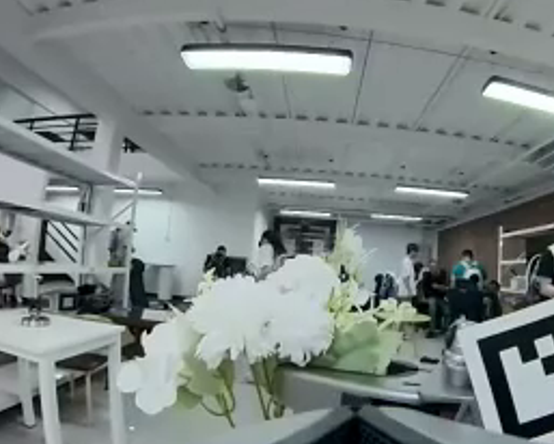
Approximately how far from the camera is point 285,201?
5.203m

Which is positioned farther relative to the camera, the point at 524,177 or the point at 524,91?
the point at 524,177

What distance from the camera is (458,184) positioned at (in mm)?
4545

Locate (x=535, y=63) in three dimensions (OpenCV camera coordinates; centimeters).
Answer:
(200.8, -137.6, 200.4)

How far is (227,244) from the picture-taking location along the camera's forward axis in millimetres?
5499

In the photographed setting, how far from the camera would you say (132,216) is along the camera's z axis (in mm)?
3339

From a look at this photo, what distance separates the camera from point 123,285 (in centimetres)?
333.3

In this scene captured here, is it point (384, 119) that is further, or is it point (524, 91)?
point (384, 119)

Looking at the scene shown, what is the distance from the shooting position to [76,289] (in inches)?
110.38

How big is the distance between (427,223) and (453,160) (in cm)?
118.9

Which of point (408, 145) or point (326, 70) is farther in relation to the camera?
point (408, 145)

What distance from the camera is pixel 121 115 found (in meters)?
3.842

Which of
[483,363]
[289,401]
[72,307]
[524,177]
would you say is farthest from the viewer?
[524,177]

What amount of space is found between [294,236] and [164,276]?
2.468m

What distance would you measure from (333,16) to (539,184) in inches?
167.58

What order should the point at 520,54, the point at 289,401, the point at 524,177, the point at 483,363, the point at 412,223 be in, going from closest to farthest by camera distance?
the point at 483,363 → the point at 289,401 → the point at 520,54 → the point at 524,177 → the point at 412,223

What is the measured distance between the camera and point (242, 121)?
4116 millimetres

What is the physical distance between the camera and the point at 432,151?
13.409ft

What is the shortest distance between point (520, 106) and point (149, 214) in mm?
5793

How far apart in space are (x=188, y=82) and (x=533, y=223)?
5224 millimetres

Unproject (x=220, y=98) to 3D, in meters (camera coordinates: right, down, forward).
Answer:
(-0.653, -1.384, 3.665)

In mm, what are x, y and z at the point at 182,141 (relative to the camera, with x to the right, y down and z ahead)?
(-1449, -1221, 5017)

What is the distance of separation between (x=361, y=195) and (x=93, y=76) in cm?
381.1
